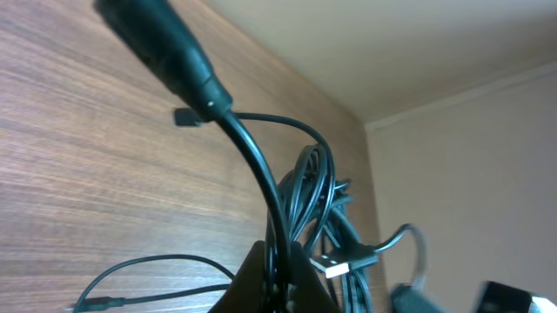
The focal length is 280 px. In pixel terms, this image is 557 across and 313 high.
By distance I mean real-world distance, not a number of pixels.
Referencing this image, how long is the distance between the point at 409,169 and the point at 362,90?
0.925ft

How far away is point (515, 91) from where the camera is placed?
730mm

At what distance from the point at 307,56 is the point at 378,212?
519mm

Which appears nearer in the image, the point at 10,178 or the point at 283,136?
the point at 10,178

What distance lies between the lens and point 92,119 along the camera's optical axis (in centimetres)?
32.8

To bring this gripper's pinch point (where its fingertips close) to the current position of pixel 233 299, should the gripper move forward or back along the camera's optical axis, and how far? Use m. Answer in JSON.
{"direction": "back", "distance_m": 0.037}

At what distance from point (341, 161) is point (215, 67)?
438 mm

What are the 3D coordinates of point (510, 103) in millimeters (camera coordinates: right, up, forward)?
(607, 140, 731)

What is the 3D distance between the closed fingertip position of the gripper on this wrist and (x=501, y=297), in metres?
0.24

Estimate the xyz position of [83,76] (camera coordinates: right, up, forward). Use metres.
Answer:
(-0.233, 0.097, 0.333)

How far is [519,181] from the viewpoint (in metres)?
0.68

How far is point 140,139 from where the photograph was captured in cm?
36.5

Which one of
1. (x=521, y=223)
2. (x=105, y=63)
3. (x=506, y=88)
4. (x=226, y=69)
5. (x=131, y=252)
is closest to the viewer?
(x=131, y=252)

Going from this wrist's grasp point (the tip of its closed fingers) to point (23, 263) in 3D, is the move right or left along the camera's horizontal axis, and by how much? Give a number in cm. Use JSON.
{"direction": "left", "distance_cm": 23.1}

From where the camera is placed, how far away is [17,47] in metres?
0.29

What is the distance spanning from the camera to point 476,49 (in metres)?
0.66

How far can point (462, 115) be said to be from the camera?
80.0cm

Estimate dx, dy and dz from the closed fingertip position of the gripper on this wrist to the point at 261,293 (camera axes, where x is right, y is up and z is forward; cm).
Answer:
(-0.3, 0.2, -3.1)

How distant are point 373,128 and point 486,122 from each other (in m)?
0.32

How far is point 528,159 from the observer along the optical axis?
0.67 metres

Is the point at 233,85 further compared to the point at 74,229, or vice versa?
the point at 233,85

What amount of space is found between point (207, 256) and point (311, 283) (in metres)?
0.36

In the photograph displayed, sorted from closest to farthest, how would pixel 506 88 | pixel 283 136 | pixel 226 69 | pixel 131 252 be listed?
1. pixel 131 252
2. pixel 226 69
3. pixel 283 136
4. pixel 506 88

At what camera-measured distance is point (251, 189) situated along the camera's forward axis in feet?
1.62

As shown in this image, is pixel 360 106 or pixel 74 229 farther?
pixel 360 106

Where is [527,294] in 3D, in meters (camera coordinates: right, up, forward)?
(0.192, -0.106, 0.215)

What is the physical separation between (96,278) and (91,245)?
3.4 cm
